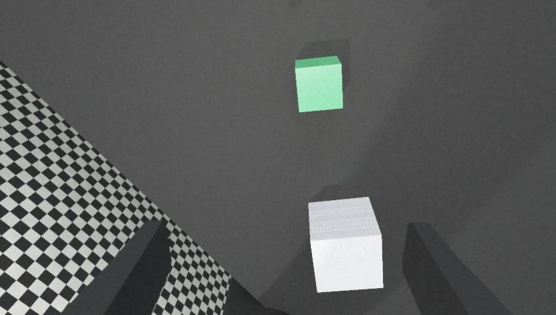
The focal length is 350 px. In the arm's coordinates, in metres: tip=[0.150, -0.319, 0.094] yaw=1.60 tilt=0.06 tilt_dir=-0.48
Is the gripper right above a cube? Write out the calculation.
Cube: pixel (319, 83)
Where the gripper would land: (292, 99)
Gap right in the picture ≈ 0.015 m
Gap up in the picture ≈ 0.017 m
Picture right, in the arm's axes = (cos(yaw), sin(yaw)) = (cos(1.60), sin(1.60)) = (-0.029, 1.000)
Picture up, in the arm's axes = (-sin(yaw), cos(yaw)) = (-1.000, -0.029)
Move = gap right × picture right + gap up × picture up = 0.015 × (-0.029, 1.000) + 0.017 × (-1.000, -0.029) = (-0.017, 0.015) m
New position = tip + move = (0.150, -0.319) + (-0.017, 0.015) = (0.133, -0.304) m
Length of the move = √((-0.017)² + 0.015²) = 0.023 m
Lined up (within 0.02 m)? 0.023 ≥ 0.02, so no
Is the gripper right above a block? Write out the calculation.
Block: pixel (345, 245)
Where the gripper would land: (292, 99)
Gap right in the picture ≈ 0.037 m
Gap up in the picture ≈ -0.085 m
Picture right, in the arm's axes = (cos(yaw), sin(yaw)) = (cos(1.60), sin(1.60)) = (-0.029, 1.000)
Picture up, in the arm's axes = (-sin(yaw), cos(yaw)) = (-1.000, -0.029)
Move = gap right × picture right + gap up × picture up = 0.037 × (-0.029, 1.000) + (-0.085) × (-1.000, -0.029) = (0.084, 0.039) m
New position = tip + move = (0.150, -0.319) + (0.084, 0.039) = (0.234, -0.280) m
Length of the move = √(0.084² + 0.039²) = 0.093 m
Lined up (within 0.02 m)? 0.093 ≥ 0.02, so no
